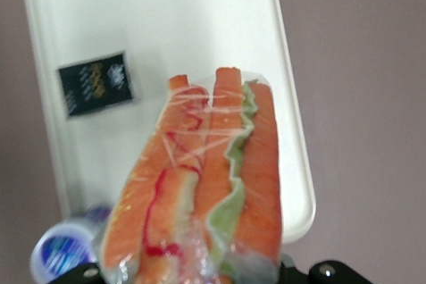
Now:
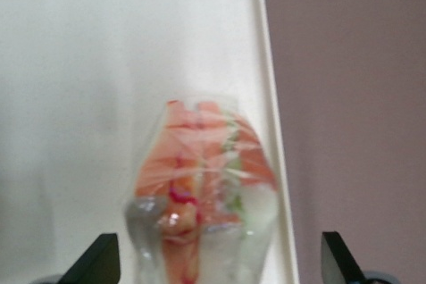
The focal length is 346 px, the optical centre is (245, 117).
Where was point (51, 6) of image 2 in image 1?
out of view
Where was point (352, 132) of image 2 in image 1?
[327, 13]
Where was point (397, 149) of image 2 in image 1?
[358, 22]
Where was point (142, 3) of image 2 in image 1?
out of view
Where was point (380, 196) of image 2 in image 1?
[347, 51]
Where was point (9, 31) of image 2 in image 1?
out of view
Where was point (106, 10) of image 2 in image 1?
out of view
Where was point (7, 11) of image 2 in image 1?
out of view
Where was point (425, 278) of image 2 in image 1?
[377, 97]
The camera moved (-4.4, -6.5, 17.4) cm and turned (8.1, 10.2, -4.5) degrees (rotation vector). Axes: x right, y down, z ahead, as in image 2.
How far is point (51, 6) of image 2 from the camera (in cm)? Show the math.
In image 1: out of view, so can't triangulate
Estimated depth ≈ 20.2 cm
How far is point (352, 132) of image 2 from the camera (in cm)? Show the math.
In image 1: (327, 13)
Lens distortion: small
Without the rotation = (327, 13) rotated by (-8.1, -10.2, 4.5) degrees = (268, 71)
Disparity in x = 268 - 352 = -84 px
Pixels from centre = 268 - 245 = 23 px
Depth = (focal length · move right - pixels from centre · move ahead) / disparity = (346 · (-4.4) - 23 · 17.4) / (-84) = (-1522.4 - 400.2) / (-84) = -1922.6 / (-84) = 22.9 cm
